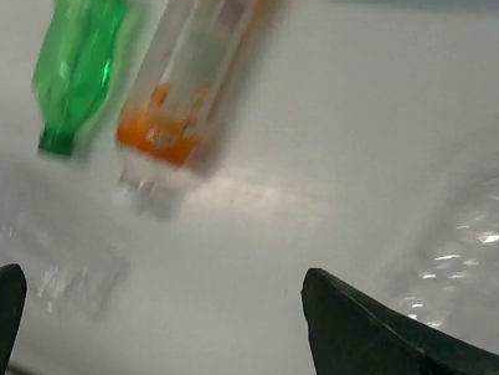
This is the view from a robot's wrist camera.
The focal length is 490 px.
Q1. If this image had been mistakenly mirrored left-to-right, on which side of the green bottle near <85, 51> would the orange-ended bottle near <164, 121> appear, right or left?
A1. left

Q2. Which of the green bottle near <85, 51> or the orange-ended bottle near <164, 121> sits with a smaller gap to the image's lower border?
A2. the orange-ended bottle

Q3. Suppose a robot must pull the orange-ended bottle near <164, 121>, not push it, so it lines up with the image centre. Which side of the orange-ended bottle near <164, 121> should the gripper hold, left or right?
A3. right

